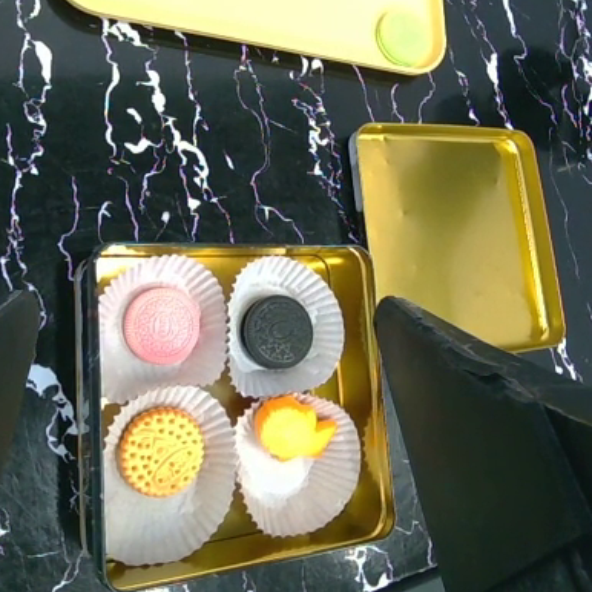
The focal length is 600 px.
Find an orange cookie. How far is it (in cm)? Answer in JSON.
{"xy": [161, 447], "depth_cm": 33.2}
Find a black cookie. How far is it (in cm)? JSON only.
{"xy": [278, 332], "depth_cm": 37.1}
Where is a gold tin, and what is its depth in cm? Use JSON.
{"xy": [367, 520], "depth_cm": 35.1}
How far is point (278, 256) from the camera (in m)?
0.369
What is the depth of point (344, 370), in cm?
37.9
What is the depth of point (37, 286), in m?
0.341
